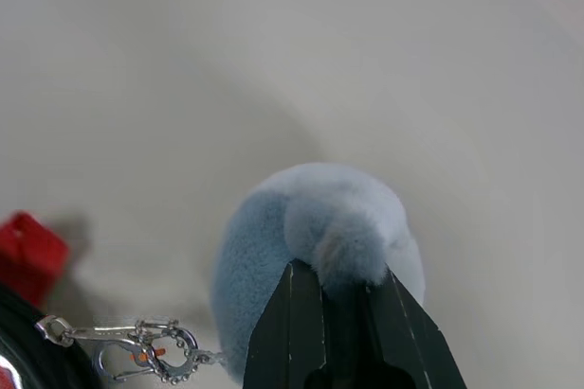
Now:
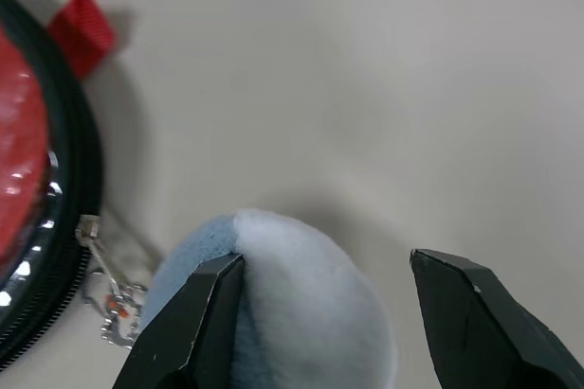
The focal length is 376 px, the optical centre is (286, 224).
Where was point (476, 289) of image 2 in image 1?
on the gripper
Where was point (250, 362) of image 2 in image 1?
moved
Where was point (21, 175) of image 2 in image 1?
out of view
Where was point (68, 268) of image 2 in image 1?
moved
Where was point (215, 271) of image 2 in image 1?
on the gripper
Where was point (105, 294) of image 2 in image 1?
moved
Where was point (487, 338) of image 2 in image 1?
on the gripper
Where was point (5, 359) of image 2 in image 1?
out of view
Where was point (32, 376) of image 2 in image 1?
out of view
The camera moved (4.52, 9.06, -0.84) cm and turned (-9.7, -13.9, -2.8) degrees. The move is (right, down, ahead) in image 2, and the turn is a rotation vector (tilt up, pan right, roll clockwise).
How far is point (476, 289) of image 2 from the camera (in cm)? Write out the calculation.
Match in image 1: it moves with the camera, so can't triangulate
Depth by eye ≈ 7.3 cm
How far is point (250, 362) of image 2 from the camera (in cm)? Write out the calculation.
Match in image 1: it moved, so can't triangulate
Depth by eye ≈ 9.0 cm
